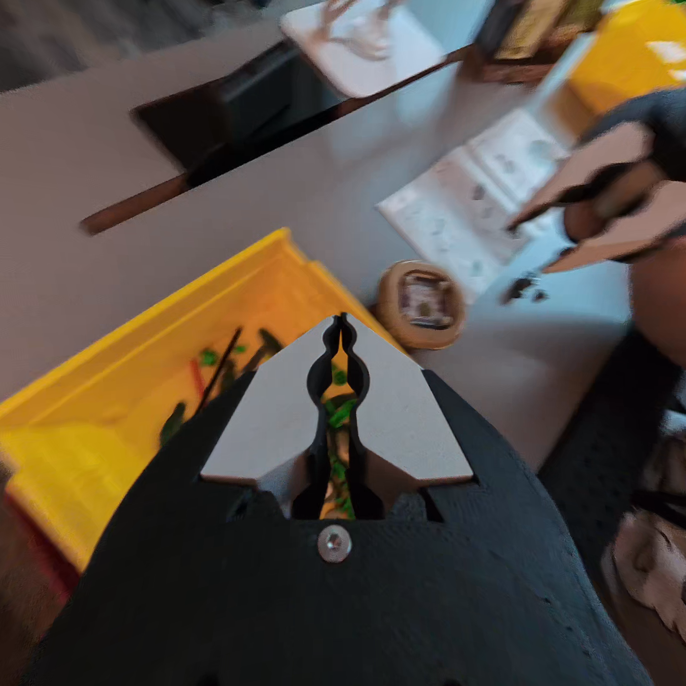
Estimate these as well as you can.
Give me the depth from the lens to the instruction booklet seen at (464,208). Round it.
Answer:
Somewhere near 0.41 m.
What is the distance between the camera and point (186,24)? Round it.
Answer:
1.25 m, roughly.
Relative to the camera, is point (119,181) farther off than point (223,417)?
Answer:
Yes
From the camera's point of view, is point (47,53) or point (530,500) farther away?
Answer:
Point (47,53) is further.
